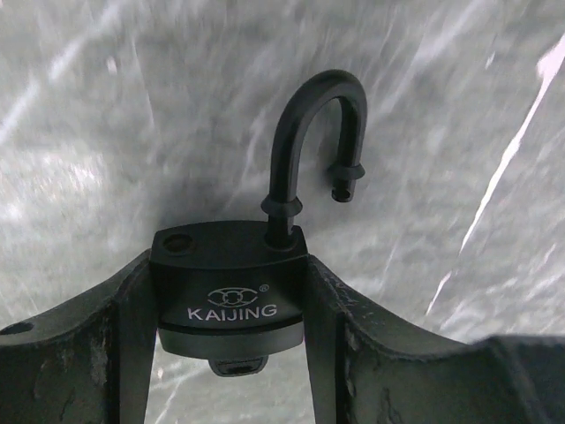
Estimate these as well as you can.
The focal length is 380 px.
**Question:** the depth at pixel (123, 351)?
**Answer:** approximately 87 millimetres

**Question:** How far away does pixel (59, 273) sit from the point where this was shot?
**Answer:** approximately 144 millimetres

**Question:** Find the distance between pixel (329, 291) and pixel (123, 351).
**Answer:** approximately 54 millimetres

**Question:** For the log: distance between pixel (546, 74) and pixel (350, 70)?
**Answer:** approximately 78 millimetres

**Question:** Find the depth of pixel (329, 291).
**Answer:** approximately 103 millimetres

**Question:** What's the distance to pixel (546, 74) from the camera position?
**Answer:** approximately 150 millimetres

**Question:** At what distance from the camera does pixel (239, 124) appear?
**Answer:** approximately 131 millimetres

